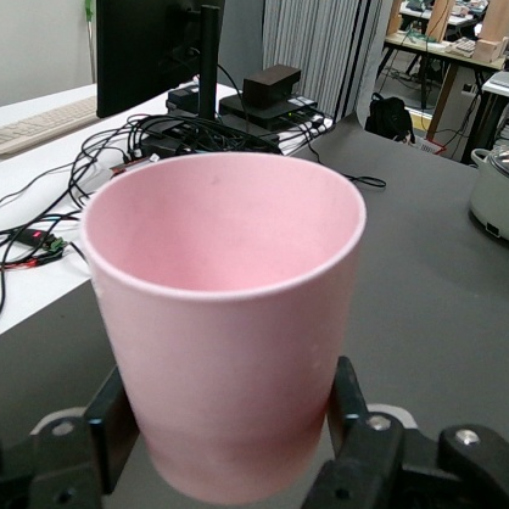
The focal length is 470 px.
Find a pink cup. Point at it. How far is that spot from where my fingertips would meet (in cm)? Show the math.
Where the fingertips would meet: pixel (236, 400), depth ≈ 16.4 cm
Pink cup: pixel (222, 253), depth ≈ 15.4 cm
Ahead = object depth - fingertip depth = 15.4 - 16.4 = -1.0 cm
Right of the fingertips ≈ -0.4 cm
Down from the fingertips ≈ -5.2 cm
Total distance = √(ahead² + right² + down²) = √((-1.0)² + (-0.4)² + (-5.2)²) = 5.3 cm
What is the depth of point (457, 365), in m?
0.662
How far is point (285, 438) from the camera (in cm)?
11.9
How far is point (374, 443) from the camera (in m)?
0.106
